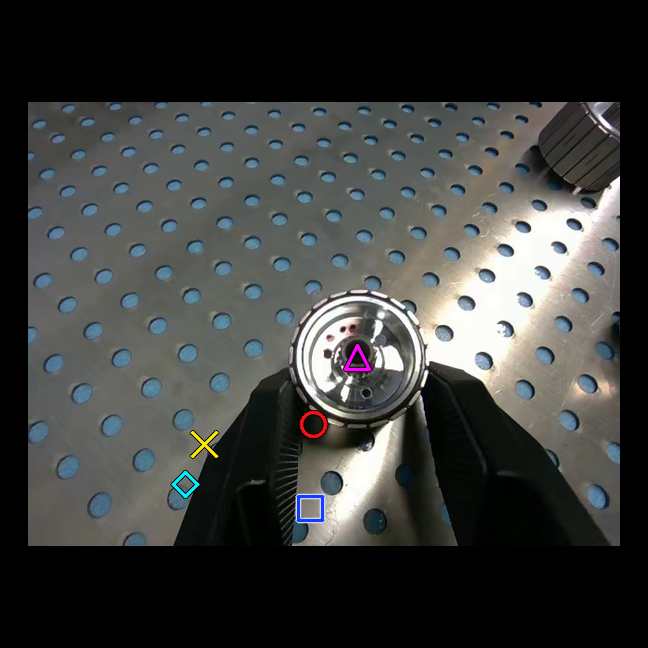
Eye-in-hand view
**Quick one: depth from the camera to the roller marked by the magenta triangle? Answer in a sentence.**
Seen from the camera, the roller marked by the magenta triangle lies at a depth of 4 inches.

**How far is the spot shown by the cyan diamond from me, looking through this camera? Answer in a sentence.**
The z-distance from the camera to the spot shown by the cyan diamond is 4 inches.

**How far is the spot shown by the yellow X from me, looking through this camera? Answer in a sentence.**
The spot shown by the yellow X appears at a camera distance of 4 inches.

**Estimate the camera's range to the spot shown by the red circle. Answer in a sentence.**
The spot shown by the red circle appears at a camera distance of 4 inches.

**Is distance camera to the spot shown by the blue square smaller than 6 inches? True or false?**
true

